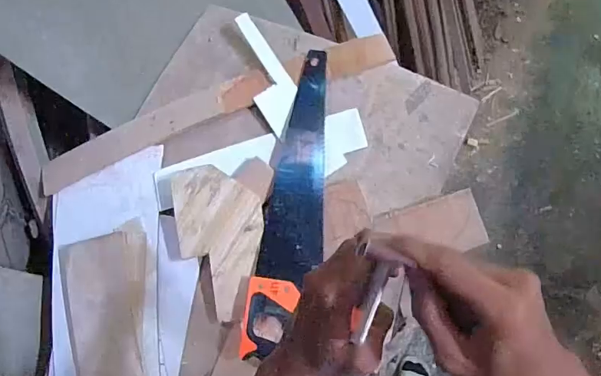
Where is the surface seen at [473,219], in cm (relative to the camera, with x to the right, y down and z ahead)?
(25.5, 4.5, 66.5)

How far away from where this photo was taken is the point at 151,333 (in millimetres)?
684

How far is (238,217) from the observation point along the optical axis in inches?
27.53

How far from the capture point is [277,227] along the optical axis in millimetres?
699

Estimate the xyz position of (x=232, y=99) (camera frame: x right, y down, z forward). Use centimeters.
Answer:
(-11.6, -14.7, 77.7)

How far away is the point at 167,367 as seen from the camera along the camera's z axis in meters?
0.673

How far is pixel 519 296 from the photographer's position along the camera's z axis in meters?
0.223

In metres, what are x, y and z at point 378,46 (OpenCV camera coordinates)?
(0.126, -0.245, 0.780)

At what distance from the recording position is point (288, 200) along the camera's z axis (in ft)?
2.333

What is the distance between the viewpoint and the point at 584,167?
1.339 metres

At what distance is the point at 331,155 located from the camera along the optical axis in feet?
2.372

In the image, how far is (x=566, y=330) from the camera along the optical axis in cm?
124.3
